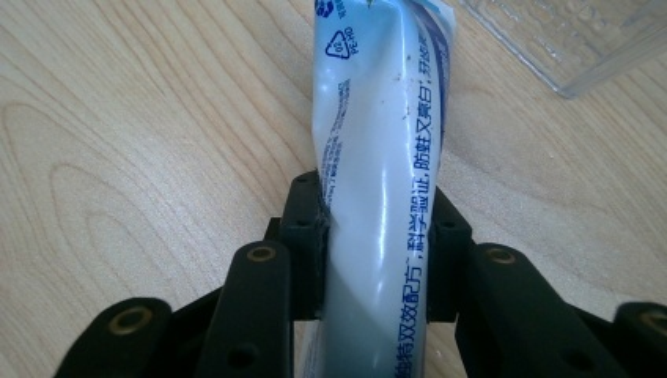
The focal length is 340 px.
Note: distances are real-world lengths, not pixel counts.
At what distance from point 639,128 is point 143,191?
0.168 meters

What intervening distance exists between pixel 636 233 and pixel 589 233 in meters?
0.015

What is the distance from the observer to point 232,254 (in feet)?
0.365

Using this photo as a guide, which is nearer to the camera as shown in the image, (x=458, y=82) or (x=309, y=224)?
(x=309, y=224)

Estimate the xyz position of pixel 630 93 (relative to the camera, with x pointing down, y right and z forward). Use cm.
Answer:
(-3.3, 10.2, 11.6)

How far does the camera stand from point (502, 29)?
0.389 feet

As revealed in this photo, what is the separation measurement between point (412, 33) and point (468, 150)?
0.055m

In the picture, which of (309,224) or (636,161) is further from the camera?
(636,161)

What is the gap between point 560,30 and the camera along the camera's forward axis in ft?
0.381

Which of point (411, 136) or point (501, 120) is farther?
point (501, 120)

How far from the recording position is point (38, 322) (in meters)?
0.109

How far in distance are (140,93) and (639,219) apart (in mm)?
173

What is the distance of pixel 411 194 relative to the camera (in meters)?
0.073

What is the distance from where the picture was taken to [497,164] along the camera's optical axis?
114 millimetres

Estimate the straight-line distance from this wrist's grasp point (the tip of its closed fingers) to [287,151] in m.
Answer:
0.031

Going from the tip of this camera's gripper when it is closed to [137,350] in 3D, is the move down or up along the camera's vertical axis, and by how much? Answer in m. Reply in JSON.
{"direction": "down", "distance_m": 0.018}

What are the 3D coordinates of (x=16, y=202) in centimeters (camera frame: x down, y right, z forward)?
(0.5, -10.7, 11.4)

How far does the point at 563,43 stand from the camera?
0.379 feet

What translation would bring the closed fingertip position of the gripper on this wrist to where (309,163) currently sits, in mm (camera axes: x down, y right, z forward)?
(-15, -17, 3)

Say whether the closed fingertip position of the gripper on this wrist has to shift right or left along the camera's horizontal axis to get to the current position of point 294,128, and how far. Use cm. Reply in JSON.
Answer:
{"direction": "left", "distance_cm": 2.2}

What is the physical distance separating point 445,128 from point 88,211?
0.405 ft

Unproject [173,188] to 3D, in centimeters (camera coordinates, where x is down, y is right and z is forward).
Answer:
(0.0, -5.3, 11.5)

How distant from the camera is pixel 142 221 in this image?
113mm

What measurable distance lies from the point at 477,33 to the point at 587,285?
3.61 inches

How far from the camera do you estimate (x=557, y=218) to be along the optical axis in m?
0.111
